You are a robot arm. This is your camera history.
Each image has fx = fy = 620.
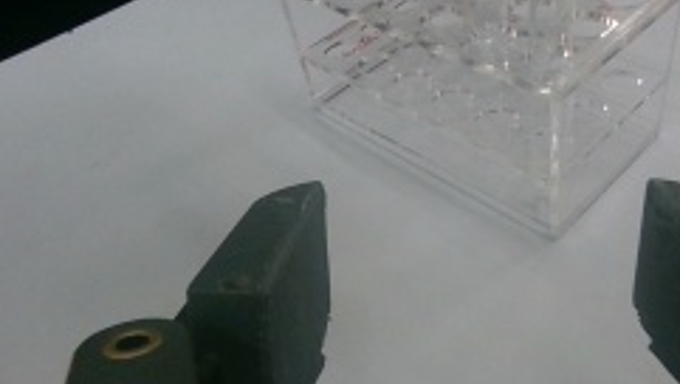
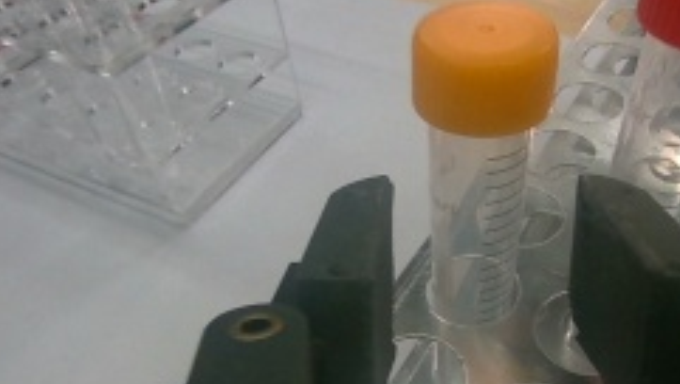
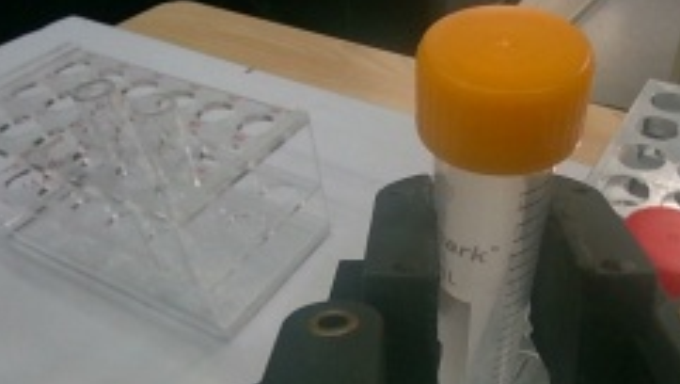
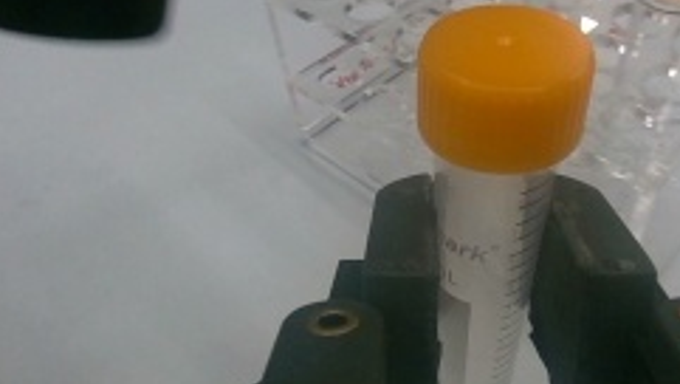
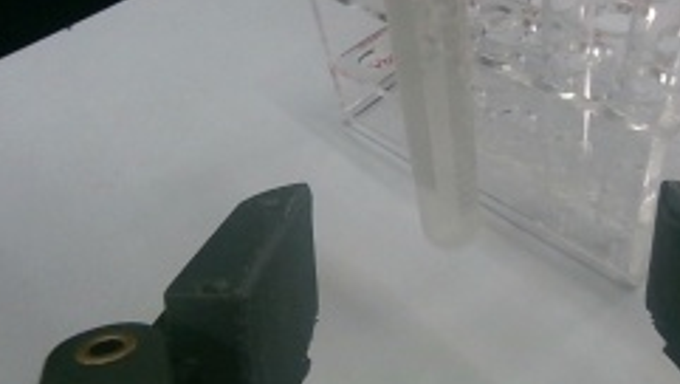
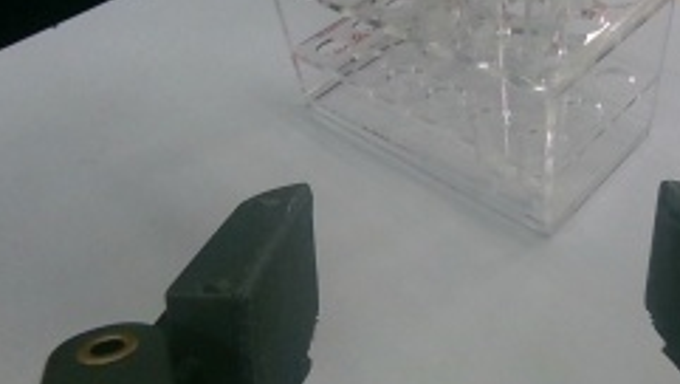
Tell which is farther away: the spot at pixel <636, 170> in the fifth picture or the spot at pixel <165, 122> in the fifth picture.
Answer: the spot at pixel <165, 122> in the fifth picture
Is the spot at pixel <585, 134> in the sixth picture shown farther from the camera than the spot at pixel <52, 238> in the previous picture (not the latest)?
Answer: nope
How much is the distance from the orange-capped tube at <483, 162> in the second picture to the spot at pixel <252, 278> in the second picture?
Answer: 152 millimetres
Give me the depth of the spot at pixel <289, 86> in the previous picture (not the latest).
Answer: 323 millimetres
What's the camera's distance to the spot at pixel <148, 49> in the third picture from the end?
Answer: 345 millimetres
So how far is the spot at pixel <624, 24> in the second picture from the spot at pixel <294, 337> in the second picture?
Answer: 164 millimetres
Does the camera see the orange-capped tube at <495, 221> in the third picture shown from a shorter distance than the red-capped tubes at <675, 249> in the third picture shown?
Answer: yep
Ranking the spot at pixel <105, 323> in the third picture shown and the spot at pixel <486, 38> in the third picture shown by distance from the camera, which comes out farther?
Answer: the spot at pixel <105, 323> in the third picture shown
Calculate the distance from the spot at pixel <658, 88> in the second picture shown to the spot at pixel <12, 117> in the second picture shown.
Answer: 258 millimetres
